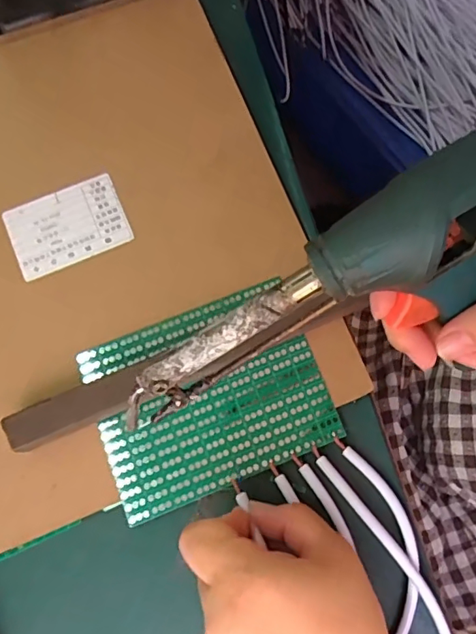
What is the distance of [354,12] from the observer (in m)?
0.864

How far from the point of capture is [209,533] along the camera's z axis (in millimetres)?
238

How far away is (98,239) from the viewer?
34.1cm

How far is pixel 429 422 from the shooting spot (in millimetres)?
370

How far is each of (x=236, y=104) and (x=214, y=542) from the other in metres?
0.270

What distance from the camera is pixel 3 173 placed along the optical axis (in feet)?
1.196

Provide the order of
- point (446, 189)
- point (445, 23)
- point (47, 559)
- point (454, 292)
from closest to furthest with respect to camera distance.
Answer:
point (446, 189) < point (454, 292) < point (47, 559) < point (445, 23)

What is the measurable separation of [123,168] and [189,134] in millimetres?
48

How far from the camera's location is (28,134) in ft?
1.208

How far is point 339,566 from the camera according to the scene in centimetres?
23.1

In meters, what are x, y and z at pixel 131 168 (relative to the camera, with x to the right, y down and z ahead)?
(-0.062, -0.094, 0.348)

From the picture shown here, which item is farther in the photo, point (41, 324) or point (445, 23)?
point (445, 23)

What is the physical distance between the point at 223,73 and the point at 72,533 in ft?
0.993

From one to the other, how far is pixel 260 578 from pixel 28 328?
20.6 centimetres

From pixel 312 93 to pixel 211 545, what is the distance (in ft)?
2.693

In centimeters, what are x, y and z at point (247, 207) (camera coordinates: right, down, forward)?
(1.1, -6.9, 33.1)

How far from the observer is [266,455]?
11.35 inches

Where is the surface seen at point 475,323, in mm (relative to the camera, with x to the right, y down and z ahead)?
(113, 3, 220)

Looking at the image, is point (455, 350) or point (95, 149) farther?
point (95, 149)

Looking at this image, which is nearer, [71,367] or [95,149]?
[71,367]

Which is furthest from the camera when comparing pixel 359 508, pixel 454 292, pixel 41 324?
pixel 41 324

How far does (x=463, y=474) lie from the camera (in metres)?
0.336

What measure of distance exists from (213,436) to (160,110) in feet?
0.703
